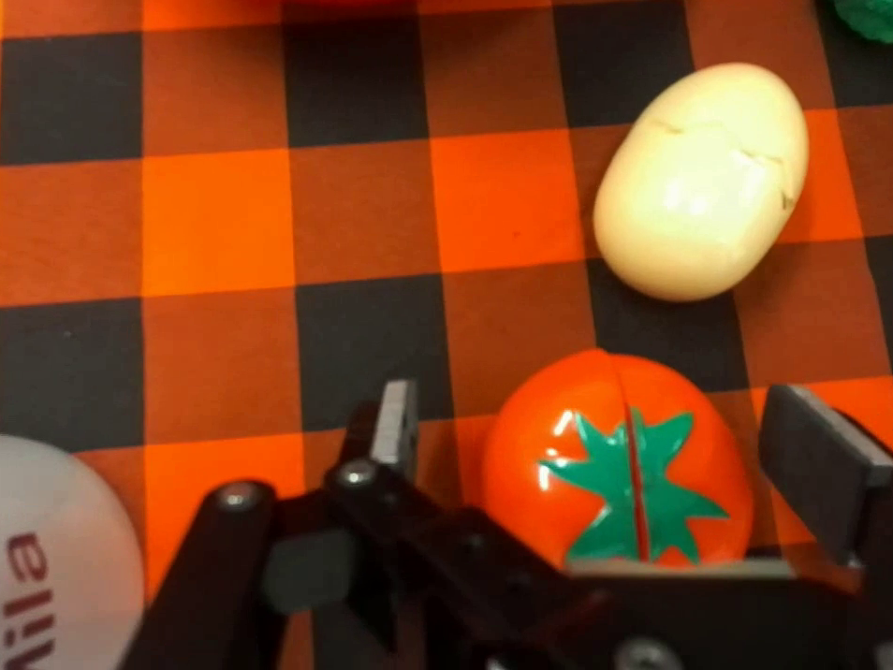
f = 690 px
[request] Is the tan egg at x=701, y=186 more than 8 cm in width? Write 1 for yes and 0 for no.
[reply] 0
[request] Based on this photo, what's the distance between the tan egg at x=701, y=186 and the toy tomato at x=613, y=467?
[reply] 6.7 cm
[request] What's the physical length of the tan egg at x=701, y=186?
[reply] 6.0 cm
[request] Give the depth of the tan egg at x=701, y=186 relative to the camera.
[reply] 15.5 cm
